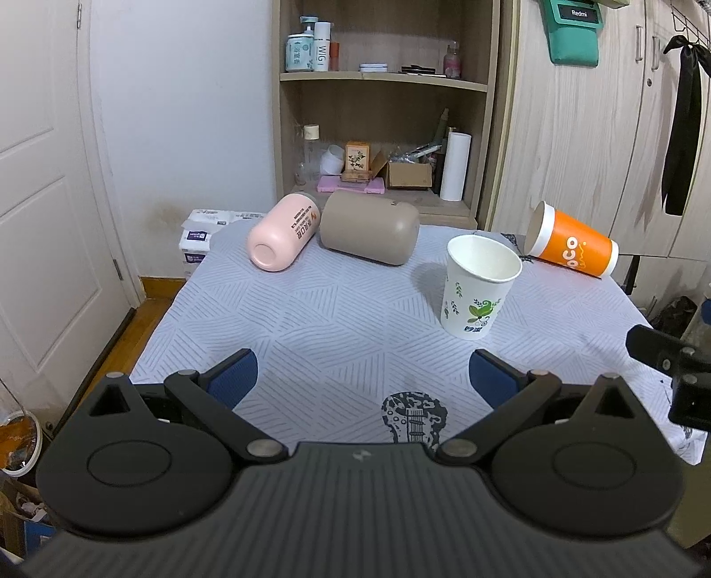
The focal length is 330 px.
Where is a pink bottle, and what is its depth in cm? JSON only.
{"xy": [275, 241], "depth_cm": 35.1}
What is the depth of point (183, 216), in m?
1.179
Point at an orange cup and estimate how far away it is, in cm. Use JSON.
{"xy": [556, 237], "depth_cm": 38.5}
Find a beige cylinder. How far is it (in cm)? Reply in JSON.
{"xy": [376, 227], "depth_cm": 37.0}
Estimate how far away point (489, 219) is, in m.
0.736
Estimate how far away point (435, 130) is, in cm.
92.6
